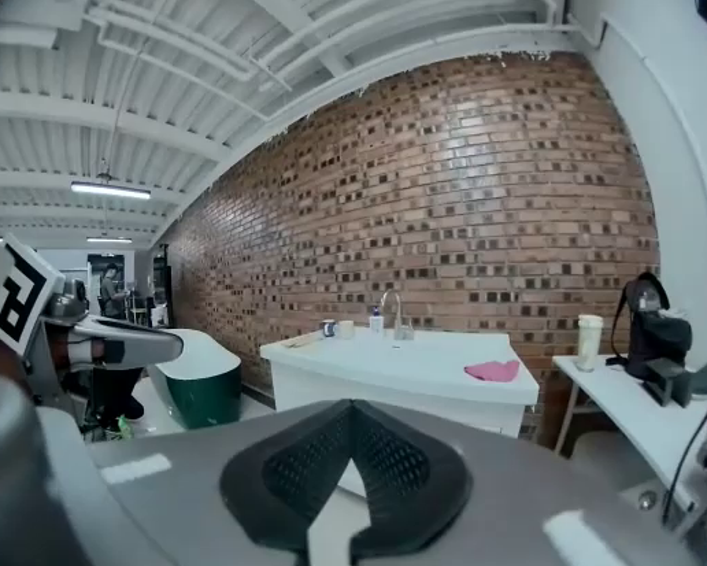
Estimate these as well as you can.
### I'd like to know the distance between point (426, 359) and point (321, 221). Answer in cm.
around 103.3 centimeters

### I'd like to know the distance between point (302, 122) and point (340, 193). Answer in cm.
around 83.2 centimeters

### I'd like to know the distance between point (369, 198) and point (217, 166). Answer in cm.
around 226.9 centimeters

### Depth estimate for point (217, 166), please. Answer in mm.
around 2148 millimeters

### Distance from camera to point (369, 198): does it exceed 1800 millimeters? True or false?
false

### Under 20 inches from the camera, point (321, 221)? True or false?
false

